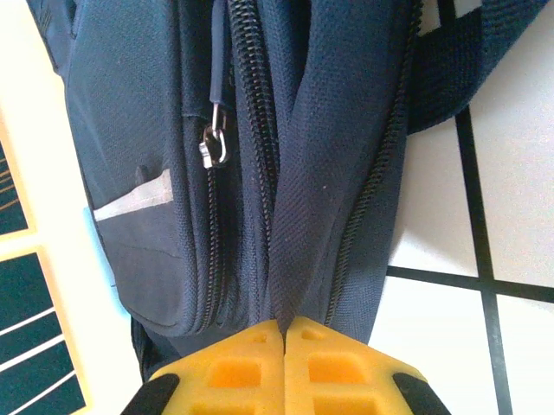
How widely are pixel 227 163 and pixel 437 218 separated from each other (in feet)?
0.214

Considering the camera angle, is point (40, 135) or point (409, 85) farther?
point (40, 135)

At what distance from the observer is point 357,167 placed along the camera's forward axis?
0.087 meters

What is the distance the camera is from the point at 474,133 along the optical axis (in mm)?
84

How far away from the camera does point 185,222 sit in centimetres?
11.3

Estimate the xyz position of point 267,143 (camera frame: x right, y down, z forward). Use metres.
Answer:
(-0.002, -0.017, 0.087)

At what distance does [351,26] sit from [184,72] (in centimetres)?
5.3

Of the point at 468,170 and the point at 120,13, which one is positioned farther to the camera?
the point at 120,13

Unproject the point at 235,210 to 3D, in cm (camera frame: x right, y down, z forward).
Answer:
(-1.4, 0.0, 11.4)

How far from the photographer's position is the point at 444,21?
0.082 m

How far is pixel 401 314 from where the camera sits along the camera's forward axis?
0.117 m

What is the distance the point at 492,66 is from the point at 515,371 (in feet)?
0.258

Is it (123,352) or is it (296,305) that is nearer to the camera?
(296,305)

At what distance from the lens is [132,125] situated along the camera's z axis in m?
0.155

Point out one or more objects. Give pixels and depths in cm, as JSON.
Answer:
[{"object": "navy strap", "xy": [303, 199], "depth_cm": 8.0}]

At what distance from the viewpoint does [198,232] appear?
0.113 meters

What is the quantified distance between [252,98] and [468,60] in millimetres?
50

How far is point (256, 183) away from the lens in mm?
92
